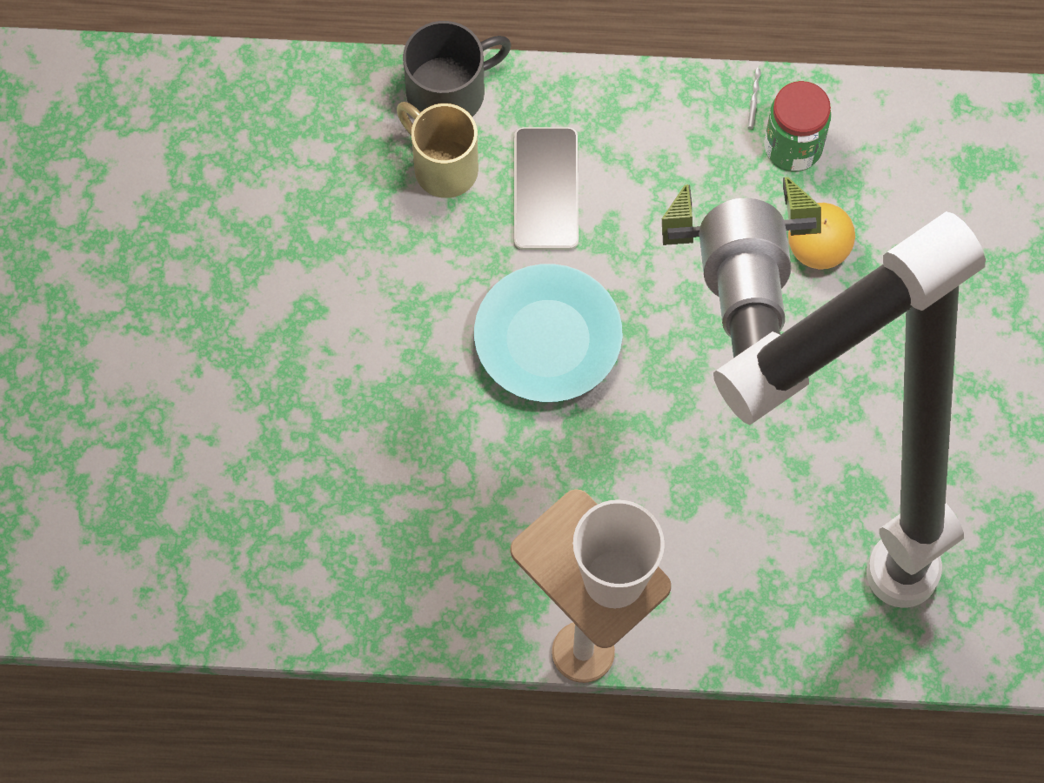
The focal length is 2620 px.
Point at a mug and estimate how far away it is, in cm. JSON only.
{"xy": [442, 148], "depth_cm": 284.8}
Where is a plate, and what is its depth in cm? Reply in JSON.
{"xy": [548, 332], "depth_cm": 277.3}
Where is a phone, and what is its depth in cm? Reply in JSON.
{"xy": [545, 189], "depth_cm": 282.6}
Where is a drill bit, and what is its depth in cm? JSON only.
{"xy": [753, 100], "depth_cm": 286.4}
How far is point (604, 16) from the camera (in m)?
3.641
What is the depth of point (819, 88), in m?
2.767
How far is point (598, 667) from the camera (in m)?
2.644
